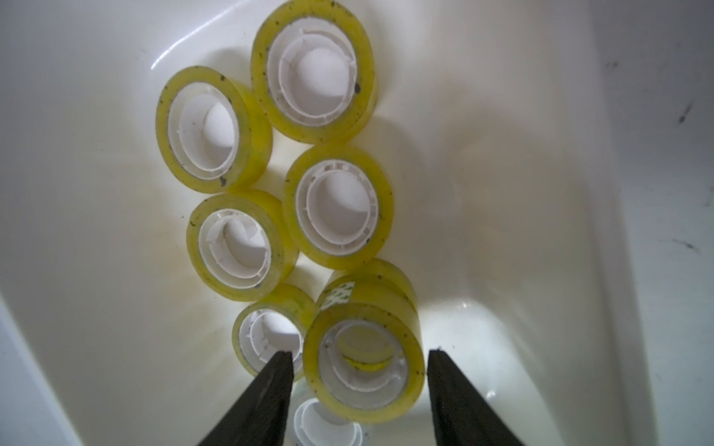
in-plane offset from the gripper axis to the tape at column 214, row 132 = left: 3 inches, then up: 3 inches
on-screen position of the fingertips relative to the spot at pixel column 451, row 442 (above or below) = above
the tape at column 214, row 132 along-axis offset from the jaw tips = 2 inches
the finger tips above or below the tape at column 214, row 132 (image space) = below
